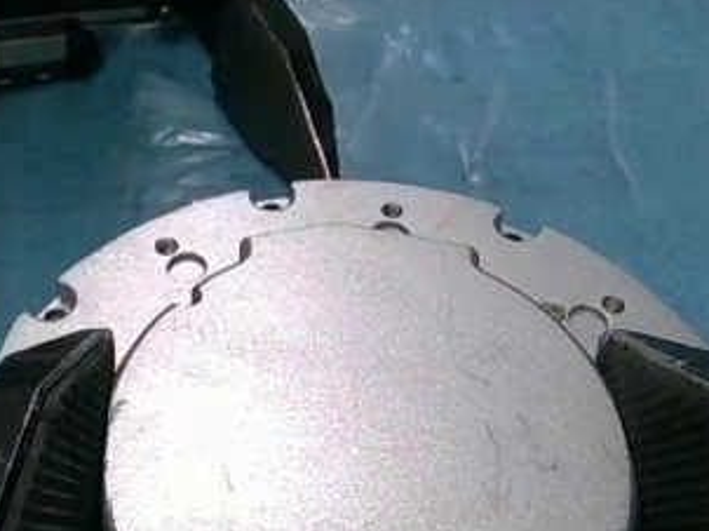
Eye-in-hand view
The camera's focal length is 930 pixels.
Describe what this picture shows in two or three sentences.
A large, round, silver-coloured metal plate with holes and notches around its rim fills the lower part of the view, with a dark, ridged gripper finger on each side of it. Behind it is a shiny blue surface that looks like it has plastic over it. Some black parts reach in from the top left.
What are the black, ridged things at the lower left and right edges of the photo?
They look like the fingers of a gripper.
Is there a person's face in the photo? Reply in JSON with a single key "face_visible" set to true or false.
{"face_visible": false}
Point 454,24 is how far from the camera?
26.3cm.
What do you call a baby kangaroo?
A joey
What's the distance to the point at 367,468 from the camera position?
8.9cm.
